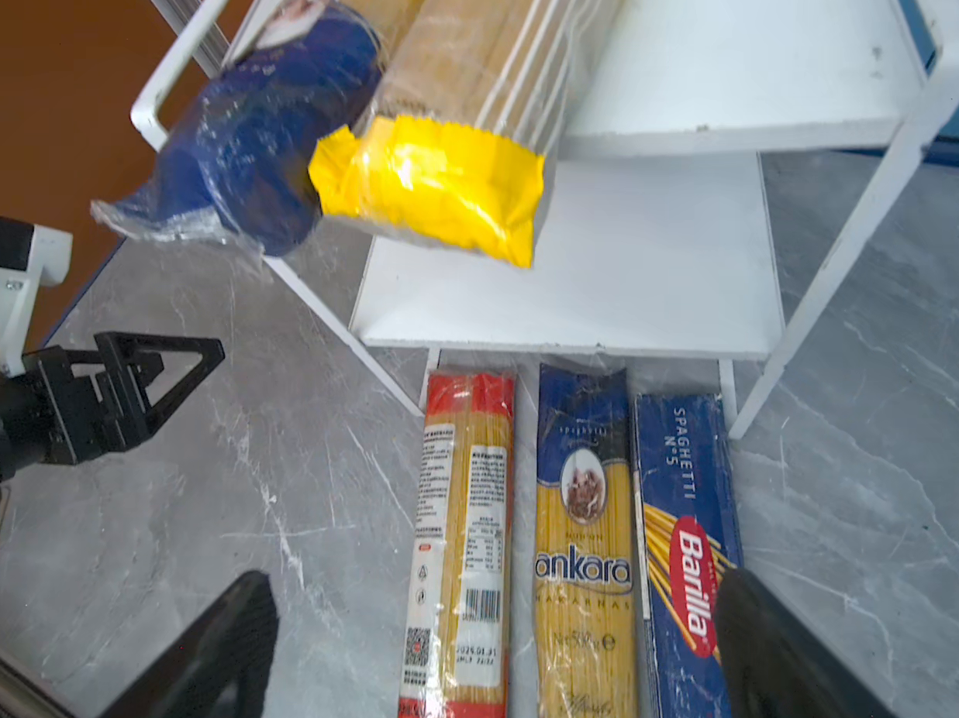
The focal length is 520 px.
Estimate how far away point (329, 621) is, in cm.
44.7
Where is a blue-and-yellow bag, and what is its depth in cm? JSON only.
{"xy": [584, 573], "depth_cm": 40.0}
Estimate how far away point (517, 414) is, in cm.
50.1
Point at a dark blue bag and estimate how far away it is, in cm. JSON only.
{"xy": [684, 459], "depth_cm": 41.8}
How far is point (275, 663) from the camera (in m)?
0.086
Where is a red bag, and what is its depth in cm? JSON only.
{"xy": [469, 531], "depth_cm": 42.9}
